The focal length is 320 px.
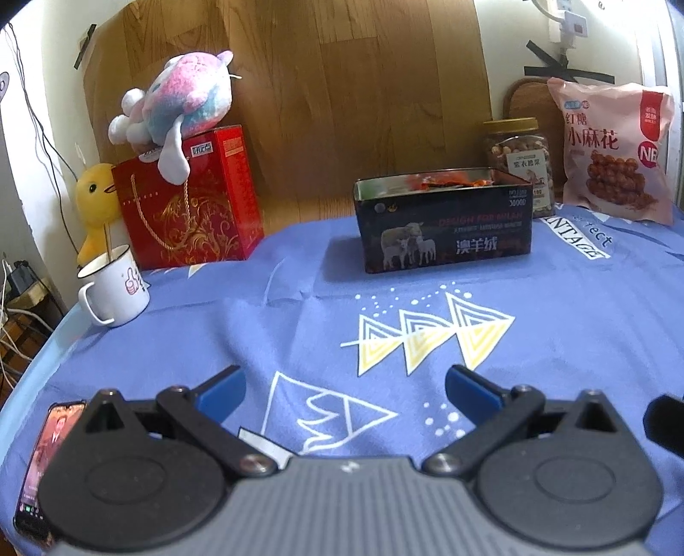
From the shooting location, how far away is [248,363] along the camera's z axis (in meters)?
0.25

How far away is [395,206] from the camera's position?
0.31 m

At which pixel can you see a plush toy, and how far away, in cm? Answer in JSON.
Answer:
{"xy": [180, 103], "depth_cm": 31.0}

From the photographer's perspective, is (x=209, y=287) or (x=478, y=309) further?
(x=209, y=287)

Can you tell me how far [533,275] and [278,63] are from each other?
0.47 metres

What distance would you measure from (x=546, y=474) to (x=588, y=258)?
34.7 centimetres

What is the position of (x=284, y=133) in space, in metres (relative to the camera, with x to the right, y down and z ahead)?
(-0.105, -0.262, 0.466)

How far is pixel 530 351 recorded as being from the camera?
21.3 centimetres

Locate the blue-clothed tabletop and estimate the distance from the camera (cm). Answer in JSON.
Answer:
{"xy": [555, 307], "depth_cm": 24.4}

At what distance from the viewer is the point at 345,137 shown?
472 mm

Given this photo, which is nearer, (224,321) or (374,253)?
(224,321)

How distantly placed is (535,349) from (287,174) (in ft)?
1.49

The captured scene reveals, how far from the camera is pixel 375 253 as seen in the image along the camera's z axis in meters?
0.34

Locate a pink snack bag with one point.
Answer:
(614,155)

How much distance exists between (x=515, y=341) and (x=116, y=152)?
70.3 centimetres

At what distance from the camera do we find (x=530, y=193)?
11.84 inches

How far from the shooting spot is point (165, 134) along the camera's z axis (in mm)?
333

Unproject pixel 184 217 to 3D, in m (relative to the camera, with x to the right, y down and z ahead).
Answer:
(-0.242, -0.111, 0.414)

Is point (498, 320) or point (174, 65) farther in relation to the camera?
point (174, 65)

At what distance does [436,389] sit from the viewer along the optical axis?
0.20m

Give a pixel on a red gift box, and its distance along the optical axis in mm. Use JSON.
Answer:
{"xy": [193, 201], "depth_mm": 402}

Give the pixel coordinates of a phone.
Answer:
(39, 470)

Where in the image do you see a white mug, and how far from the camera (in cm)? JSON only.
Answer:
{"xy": [115, 291], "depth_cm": 32.4}
